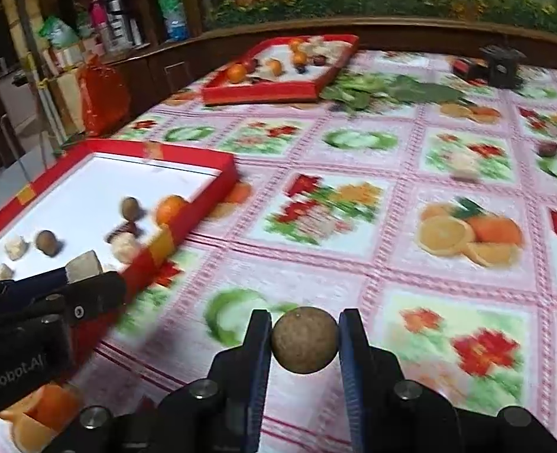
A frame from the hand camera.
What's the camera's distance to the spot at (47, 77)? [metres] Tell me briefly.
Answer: 1.706 meters, roughly.
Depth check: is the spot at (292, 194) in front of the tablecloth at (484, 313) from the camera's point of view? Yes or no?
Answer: No
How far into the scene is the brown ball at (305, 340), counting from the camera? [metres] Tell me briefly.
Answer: 0.102 meters or so.
